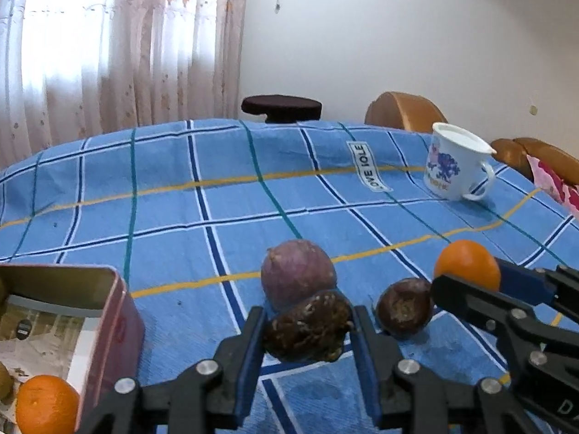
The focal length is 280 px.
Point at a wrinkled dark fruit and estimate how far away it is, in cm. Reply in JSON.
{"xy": [312, 330], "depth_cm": 9.7}
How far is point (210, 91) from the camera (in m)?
1.720
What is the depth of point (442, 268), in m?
0.131
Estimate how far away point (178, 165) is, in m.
0.305
